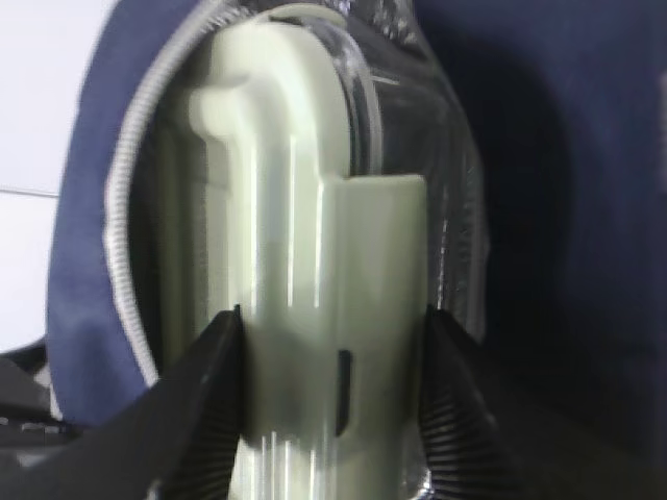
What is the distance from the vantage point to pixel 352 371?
0.093 m

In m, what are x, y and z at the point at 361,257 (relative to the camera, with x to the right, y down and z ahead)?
(0.004, 0.005, 0.090)

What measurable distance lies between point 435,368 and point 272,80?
63mm

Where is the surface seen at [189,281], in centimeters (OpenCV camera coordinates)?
(-3.8, 1.3, 13.3)

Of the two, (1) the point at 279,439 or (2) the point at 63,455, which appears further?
(1) the point at 279,439

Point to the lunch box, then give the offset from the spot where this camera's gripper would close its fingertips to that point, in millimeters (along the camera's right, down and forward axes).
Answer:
(303, 261), offset (-5, -20, -28)

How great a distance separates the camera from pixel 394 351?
95 millimetres

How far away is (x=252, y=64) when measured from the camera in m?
0.102

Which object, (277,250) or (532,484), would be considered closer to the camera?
(532,484)

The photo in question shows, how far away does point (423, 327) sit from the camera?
0.106 metres

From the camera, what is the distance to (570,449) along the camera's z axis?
2.59 inches

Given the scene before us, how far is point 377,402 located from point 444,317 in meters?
0.024

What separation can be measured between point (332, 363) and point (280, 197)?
0.032m

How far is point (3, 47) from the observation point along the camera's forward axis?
1.835ft

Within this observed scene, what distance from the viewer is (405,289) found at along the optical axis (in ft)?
0.310

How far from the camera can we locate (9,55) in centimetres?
56.3

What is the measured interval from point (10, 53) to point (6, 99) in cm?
5.0
